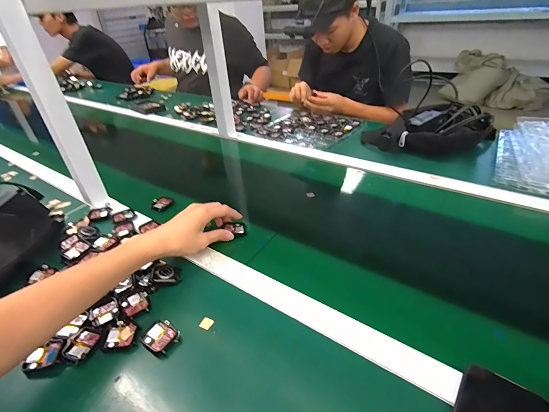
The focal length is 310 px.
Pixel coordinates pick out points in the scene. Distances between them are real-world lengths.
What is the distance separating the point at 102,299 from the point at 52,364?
3.74 inches

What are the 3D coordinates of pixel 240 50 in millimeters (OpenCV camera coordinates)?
(-149, -690, 1369)

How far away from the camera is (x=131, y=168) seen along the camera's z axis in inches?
68.11

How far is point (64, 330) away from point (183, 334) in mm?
165

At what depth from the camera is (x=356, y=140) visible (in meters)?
0.906

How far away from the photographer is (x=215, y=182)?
161.1 cm

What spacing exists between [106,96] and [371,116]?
60.53 inches

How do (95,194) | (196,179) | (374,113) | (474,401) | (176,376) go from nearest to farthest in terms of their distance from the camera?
(474,401)
(176,376)
(95,194)
(374,113)
(196,179)

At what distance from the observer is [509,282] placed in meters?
0.517

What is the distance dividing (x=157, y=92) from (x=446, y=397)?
1577 mm

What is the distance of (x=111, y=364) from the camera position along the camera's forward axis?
15.19 inches

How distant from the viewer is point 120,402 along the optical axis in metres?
0.348

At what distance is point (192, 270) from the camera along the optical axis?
505 mm

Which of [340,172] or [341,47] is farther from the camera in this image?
[340,172]

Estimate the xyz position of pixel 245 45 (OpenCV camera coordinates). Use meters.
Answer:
(-0.129, -0.714, 1.366)

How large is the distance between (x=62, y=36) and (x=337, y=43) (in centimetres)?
184.2

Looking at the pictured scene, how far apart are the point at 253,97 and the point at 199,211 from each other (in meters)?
0.842

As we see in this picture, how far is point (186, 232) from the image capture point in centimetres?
49.7

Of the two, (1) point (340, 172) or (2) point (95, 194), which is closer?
(2) point (95, 194)

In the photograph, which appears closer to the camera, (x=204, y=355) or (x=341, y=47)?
(x=204, y=355)

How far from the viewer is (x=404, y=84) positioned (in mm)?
1094

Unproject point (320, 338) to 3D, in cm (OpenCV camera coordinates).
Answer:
(5.9, 16.9, 39.5)

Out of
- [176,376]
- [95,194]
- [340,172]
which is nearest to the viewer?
[176,376]
